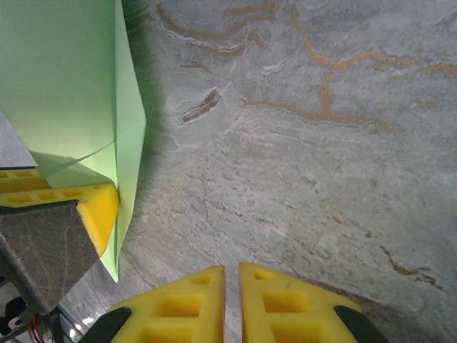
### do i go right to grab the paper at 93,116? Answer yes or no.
No

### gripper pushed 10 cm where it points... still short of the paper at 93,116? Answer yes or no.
No

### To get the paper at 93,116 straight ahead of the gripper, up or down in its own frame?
Up

